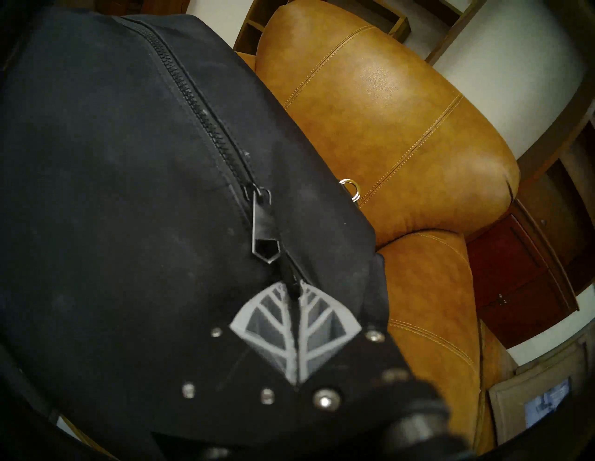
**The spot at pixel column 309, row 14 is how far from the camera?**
about 49.9cm

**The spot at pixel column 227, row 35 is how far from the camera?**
about 166.6cm

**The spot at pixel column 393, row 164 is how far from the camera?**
about 47.0cm

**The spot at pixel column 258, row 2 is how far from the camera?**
about 119.0cm

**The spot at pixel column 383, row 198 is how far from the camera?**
about 49.0cm

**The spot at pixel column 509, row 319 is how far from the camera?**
about 109.3cm

